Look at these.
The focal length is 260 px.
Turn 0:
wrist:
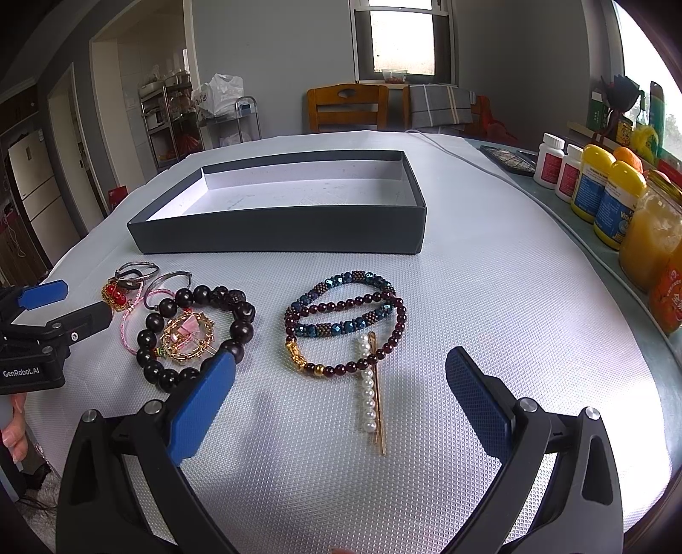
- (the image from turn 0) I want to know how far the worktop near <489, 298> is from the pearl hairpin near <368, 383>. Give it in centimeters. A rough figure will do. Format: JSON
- {"answer_cm": 10}
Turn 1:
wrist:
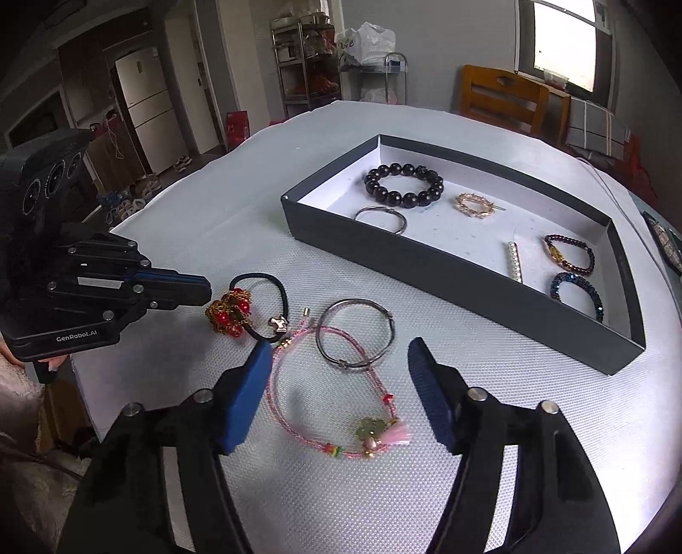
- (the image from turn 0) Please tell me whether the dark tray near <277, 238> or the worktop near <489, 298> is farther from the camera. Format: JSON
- {"answer": "dark tray"}
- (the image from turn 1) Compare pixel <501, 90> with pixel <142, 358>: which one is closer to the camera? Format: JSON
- {"answer": "pixel <142, 358>"}
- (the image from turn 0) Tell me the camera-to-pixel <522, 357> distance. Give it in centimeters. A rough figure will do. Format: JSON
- {"answer_cm": 12}
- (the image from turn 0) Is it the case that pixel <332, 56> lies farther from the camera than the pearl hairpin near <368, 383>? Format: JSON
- {"answer": true}
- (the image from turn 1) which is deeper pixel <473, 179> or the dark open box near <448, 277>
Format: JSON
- {"answer": "pixel <473, 179>"}
